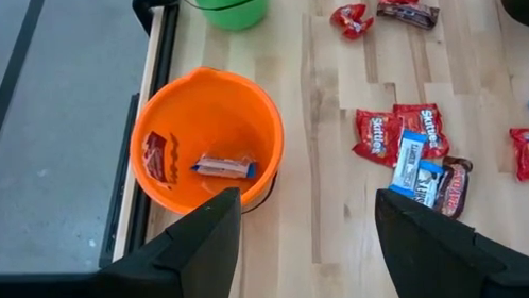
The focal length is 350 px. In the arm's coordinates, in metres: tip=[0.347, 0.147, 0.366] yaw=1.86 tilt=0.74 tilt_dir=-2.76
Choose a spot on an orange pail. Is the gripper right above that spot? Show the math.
Orange pail: at (209, 116)
Going straight down, the gripper lands at: (311, 263)
Gap right in the picture ≈ -0.129 m
Gap up in the picture ≈ 0.182 m
Picture right, in the arm's axes = (cos(yaw), sin(yaw)) = (cos(1.86), sin(1.86)) = (-0.285, 0.958)
Picture up, in the arm's axes = (-sin(yaw), cos(yaw)) = (-0.958, -0.285)
Move = gap right · picture right + gap up · picture up = -0.129 · (-0.285, 0.958) + 0.182 · (-0.958, -0.285) = (-0.138, -0.175) m
New position = tip + move = (0.347, 0.147) + (-0.138, -0.175) = (0.209, -0.028) m
Distance to move = √((-0.138)² + (-0.175)²) = 0.223 m
Lined up (within 0.02 m)? 0.223 ≥ 0.02, so no
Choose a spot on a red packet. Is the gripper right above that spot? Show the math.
Red packet: at (420, 116)
Going straight down, the gripper lands at: (311, 263)
Gap right in the picture ≈ 0.168 m
Gap up in the picture ≈ 0.203 m
Picture right, in the arm's axes = (cos(yaw), sin(yaw)) = (cos(1.86), sin(1.86)) = (-0.285, 0.958)
Picture up, in the arm's axes = (-sin(yaw), cos(yaw)) = (-0.958, -0.285)
Move = gap right · picture right + gap up · picture up = 0.168 · (-0.285, 0.958) + 0.203 · (-0.958, -0.285) = (-0.242, 0.103) m
New position = tip + move = (0.347, 0.147) + (-0.242, 0.103) = (0.105, 0.250) m
Distance to move = √((-0.242)² + 0.103²) = 0.263 m
Lined up (within 0.02 m)? 0.263 ≥ 0.02, so no
